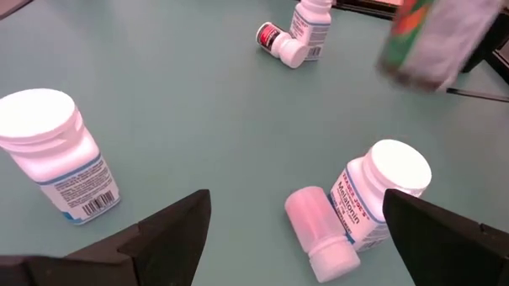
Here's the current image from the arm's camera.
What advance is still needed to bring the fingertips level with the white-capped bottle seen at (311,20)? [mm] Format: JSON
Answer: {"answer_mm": 282}
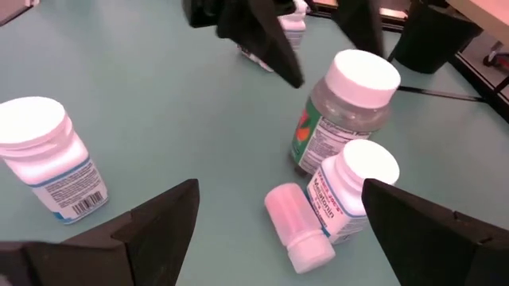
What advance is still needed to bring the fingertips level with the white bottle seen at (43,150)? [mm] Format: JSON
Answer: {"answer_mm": 37}
